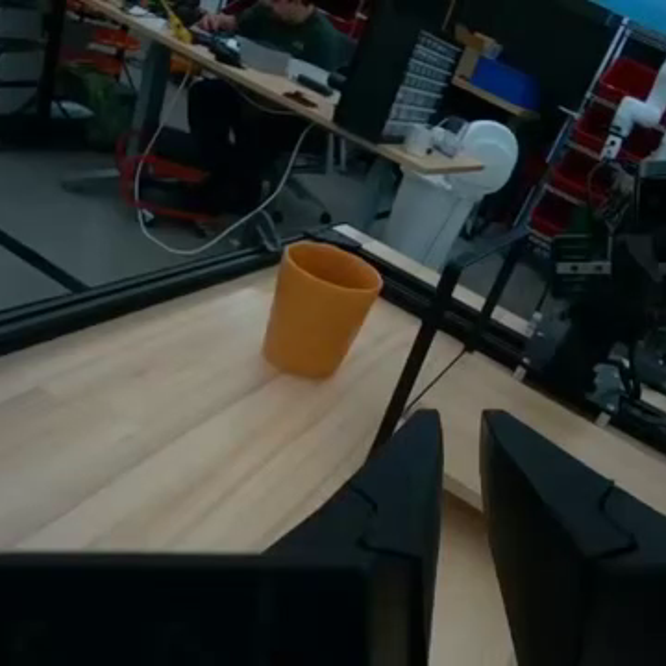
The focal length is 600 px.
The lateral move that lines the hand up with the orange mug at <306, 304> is 4 inches to the left.
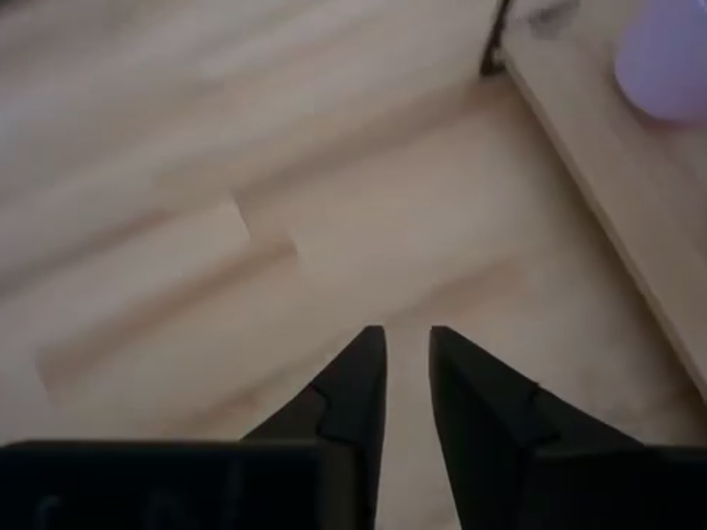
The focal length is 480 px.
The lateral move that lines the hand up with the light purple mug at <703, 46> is 7 inches to the right.
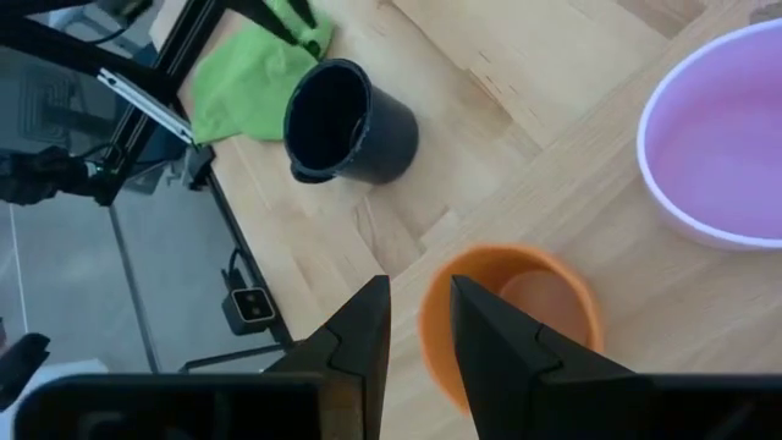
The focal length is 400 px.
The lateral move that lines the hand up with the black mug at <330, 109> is 3 inches to the left.
